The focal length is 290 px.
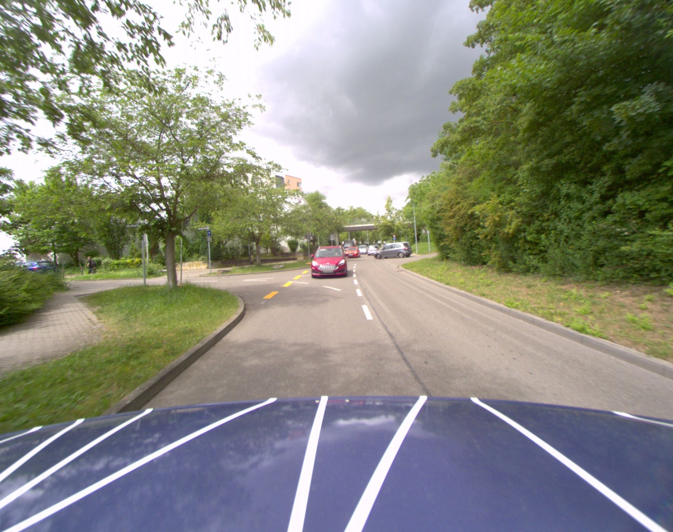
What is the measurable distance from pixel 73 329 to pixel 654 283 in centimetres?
1188

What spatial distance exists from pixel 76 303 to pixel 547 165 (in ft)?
48.2

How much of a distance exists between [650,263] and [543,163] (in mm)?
3223

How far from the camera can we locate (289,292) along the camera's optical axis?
11265mm

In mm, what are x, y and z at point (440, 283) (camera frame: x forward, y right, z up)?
(10499, 3618, -606)

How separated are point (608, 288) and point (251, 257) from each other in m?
27.5

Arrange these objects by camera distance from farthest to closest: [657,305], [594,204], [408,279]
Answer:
[408,279], [594,204], [657,305]

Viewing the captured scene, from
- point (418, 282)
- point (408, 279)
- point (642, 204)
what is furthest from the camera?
point (408, 279)

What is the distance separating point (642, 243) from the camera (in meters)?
5.79

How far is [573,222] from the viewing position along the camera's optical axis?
286 inches

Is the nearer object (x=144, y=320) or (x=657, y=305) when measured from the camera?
(x=657, y=305)

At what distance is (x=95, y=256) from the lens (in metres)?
28.2

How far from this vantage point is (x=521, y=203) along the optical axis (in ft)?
27.5

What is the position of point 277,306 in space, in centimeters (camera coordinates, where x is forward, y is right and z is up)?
(857, -176, -118)

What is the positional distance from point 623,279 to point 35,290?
47.8 feet

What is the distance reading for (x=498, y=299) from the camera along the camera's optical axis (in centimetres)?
744

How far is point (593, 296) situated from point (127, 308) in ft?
36.4

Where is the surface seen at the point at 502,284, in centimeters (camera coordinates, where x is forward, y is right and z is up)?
(877, 478, -52)

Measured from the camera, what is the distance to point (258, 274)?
1937cm

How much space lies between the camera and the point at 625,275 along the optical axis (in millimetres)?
6283

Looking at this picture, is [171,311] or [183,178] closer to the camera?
[183,178]

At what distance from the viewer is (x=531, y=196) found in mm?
8432

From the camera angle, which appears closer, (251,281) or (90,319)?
(90,319)
